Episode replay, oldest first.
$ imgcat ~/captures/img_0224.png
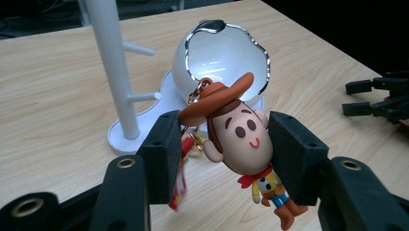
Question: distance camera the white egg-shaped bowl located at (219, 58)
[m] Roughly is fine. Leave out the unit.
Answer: 0.35

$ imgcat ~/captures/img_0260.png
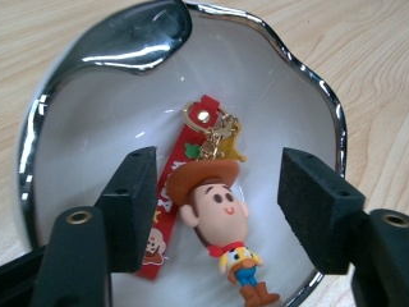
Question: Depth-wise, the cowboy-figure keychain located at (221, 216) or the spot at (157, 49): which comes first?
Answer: spot at (157, 49)

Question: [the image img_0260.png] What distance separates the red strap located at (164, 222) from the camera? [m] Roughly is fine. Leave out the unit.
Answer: 0.14

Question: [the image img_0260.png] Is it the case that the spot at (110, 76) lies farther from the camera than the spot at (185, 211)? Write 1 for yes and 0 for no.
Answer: 0

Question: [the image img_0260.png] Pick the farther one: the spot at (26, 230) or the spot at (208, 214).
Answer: spot at (208, 214)

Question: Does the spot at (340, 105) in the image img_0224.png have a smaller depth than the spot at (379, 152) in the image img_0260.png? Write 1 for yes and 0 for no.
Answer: 0

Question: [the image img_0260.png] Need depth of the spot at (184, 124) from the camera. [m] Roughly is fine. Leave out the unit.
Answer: 0.16

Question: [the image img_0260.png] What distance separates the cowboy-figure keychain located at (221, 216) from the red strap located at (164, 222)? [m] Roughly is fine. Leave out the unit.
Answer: 0.05

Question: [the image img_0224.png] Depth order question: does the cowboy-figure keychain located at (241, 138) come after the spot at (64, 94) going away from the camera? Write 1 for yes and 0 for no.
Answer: 0

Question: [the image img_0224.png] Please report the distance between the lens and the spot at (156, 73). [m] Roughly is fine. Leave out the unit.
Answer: 0.37

